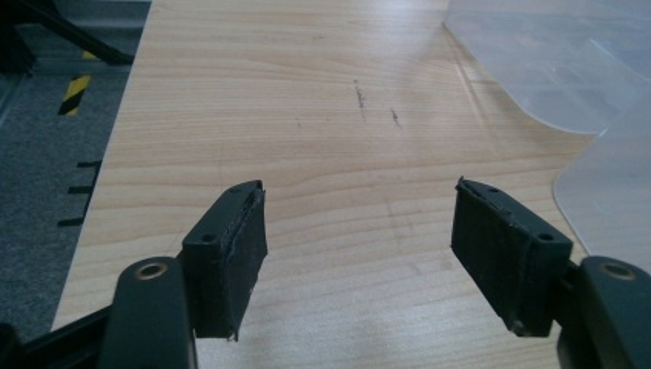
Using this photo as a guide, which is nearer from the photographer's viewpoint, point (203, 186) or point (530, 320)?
point (530, 320)

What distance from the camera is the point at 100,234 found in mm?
145

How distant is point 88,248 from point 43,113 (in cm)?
90.4

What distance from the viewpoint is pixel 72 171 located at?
2.353 feet

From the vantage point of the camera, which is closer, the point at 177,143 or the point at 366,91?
the point at 177,143

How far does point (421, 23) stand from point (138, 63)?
0.735 ft

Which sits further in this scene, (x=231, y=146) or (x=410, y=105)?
(x=410, y=105)

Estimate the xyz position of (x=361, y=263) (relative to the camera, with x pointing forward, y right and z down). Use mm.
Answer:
(151, 16, 36)

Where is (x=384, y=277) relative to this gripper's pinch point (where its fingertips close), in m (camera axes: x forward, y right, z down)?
(0.034, 0.017, 0.034)

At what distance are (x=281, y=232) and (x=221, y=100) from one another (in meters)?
0.098

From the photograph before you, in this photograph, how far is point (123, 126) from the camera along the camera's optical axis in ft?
0.596

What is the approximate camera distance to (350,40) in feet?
0.845

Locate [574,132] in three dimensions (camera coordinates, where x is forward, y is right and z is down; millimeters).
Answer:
(221, 167, -35)

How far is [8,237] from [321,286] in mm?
765

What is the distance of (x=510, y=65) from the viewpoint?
0.791ft

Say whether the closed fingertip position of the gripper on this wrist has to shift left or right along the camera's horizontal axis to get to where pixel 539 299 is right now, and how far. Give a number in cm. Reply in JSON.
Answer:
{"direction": "right", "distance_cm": 3.7}

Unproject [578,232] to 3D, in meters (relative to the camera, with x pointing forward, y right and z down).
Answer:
(0.171, 0.131, 0.025)

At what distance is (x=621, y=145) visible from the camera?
150 millimetres

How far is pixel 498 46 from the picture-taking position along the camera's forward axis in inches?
9.70

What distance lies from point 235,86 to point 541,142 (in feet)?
0.649

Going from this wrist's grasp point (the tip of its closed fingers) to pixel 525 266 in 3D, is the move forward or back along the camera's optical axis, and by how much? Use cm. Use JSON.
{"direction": "back", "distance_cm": 4.2}

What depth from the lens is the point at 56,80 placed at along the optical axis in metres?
0.869

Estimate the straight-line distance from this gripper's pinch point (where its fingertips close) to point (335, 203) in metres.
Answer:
0.055

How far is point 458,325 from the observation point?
13.9 centimetres

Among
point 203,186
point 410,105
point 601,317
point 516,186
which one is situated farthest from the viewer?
point 410,105

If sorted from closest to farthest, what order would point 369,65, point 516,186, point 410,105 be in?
1. point 516,186
2. point 410,105
3. point 369,65

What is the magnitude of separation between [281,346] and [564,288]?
0.319ft
